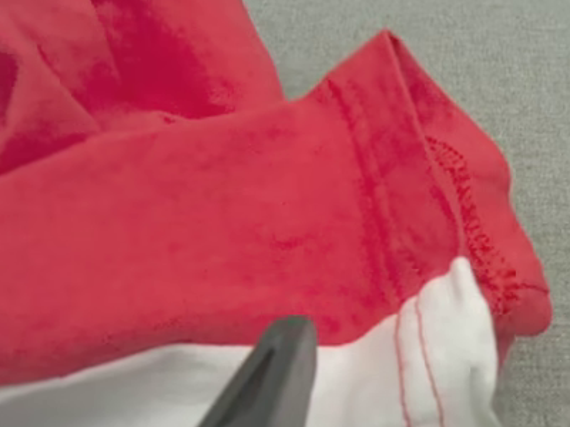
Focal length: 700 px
between the garment near (84, 195) and pixel (526, 138) which is further from camera
Answer:
Pixel (526, 138).
Depth reading at pixel (97, 222) in millimeters?
Answer:
136 millimetres.
Looking at this photo, what's the depth of pixel (121, 63) in millimeters?
Answer:
211 millimetres.
Find the depth of pixel (342, 241). I need it in millimeters.
Answer:
137 millimetres.
I want to know how far pixel (530, 416) is from the camera. I need it in millimeters.
Answer:
148 millimetres.
Which one is closer to the lens, pixel (81, 46) or pixel (257, 242), in this image?
Answer:
Pixel (257, 242).
